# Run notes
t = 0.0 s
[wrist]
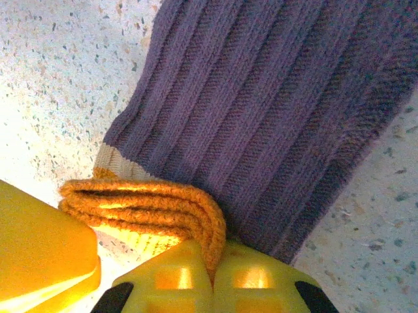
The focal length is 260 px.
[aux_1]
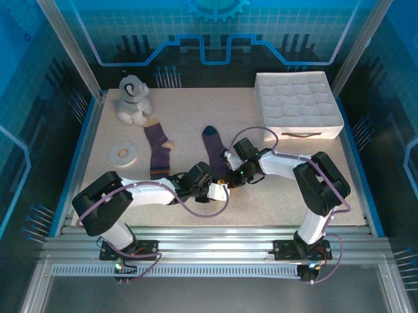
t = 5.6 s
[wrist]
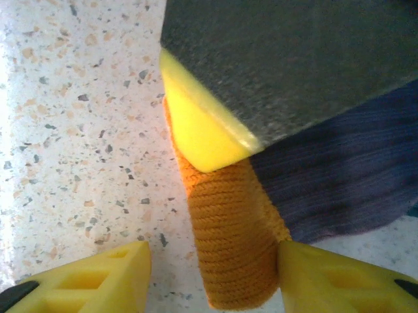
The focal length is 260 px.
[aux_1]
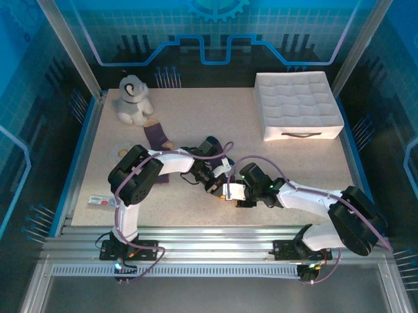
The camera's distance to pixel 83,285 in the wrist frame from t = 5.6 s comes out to 0.073 meters.
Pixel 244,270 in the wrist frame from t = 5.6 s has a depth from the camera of 0.083 meters.
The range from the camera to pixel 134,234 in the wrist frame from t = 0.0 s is 0.094 meters.
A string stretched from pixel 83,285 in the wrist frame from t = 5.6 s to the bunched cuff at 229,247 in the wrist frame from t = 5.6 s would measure 0.044 meters.
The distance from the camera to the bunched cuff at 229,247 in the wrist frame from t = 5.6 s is 0.083 meters.
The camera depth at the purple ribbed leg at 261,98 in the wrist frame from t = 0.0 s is 0.082 meters.
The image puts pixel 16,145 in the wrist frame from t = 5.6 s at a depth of 0.090 meters.
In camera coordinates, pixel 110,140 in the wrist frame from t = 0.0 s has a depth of 0.112 meters.
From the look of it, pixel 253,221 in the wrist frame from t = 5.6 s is 0.088 meters from the camera.
